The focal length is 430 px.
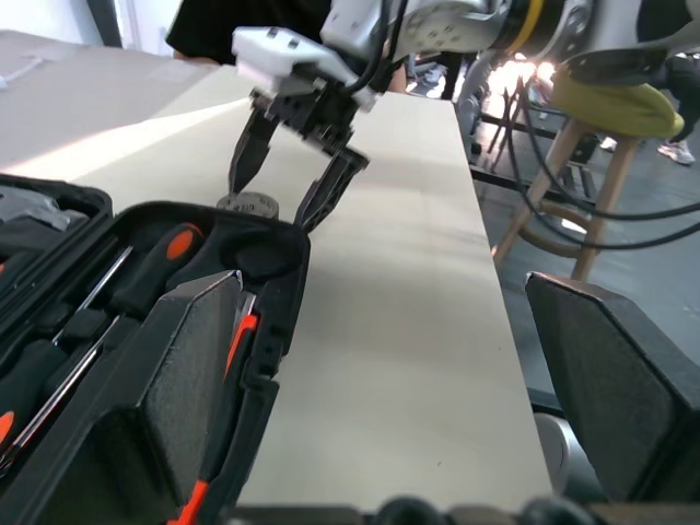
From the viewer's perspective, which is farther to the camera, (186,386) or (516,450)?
(516,450)

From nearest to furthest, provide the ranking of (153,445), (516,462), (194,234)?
(153,445) → (516,462) → (194,234)

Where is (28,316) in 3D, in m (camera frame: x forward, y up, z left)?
(0.208, -0.025, 0.156)

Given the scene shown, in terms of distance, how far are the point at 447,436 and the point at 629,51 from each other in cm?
24.2

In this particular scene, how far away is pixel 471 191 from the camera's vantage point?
41.7cm

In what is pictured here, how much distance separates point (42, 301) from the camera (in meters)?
0.22

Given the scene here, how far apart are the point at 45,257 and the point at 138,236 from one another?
51 millimetres

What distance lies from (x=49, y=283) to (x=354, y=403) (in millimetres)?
168

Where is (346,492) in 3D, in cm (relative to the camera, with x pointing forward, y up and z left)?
(18.4, -9.8, 0.1)

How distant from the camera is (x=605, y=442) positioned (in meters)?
0.07

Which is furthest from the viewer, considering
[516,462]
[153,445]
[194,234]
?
[194,234]

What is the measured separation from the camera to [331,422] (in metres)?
0.21

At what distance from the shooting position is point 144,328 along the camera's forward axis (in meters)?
0.07

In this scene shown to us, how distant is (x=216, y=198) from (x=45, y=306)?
6.15 inches

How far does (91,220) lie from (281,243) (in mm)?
117

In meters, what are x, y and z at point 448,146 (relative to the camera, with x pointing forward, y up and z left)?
(0.505, 0.139, -0.117)

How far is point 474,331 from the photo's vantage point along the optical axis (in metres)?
0.27

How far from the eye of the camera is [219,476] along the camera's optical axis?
16.9cm

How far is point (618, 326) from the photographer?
7.1cm

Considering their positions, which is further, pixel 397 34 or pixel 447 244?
pixel 447 244

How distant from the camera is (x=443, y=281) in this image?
308 mm

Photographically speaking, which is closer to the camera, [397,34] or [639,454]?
[639,454]
